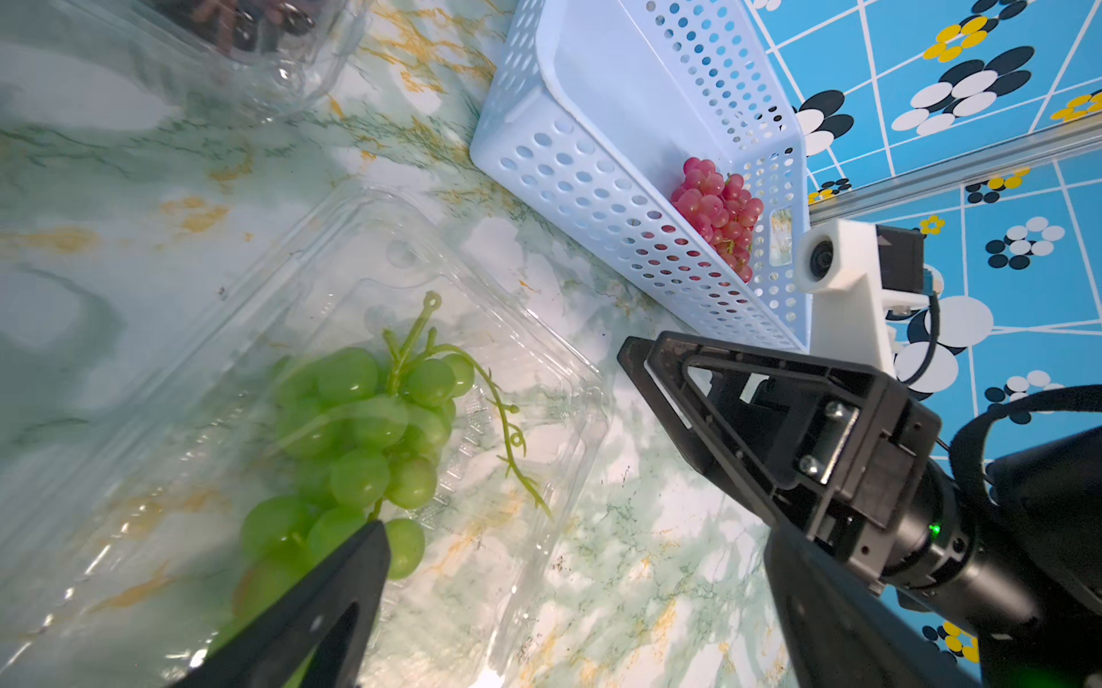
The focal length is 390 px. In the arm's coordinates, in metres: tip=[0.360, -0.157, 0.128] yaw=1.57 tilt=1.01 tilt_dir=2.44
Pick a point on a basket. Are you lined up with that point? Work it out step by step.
Basket: at (633, 84)
Spot straight below the gripper: (422, 498)
Error right in the picture ≈ 0.178 m
Error up in the picture ≈ 0.306 m
Picture right, in the arm's axes = (cos(yaw), sin(yaw)) = (cos(1.57), sin(1.57)) = (0.001, 1.000)
Picture up, in the arm's axes = (-sin(yaw), cos(yaw)) = (-1.000, 0.001)
Move = error right × picture right + error up × picture up = 0.178 × (0.001, 1.000) + 0.306 × (-1.000, 0.001) = (-0.306, 0.178) m
Goal = tip + move = (0.360, -0.157) + (-0.306, 0.178) = (0.054, 0.021) m
Length of the move = √((-0.306)² + 0.178²) = 0.354 m
Lined up (within 0.02 m)? 0.354 ≥ 0.02, so no
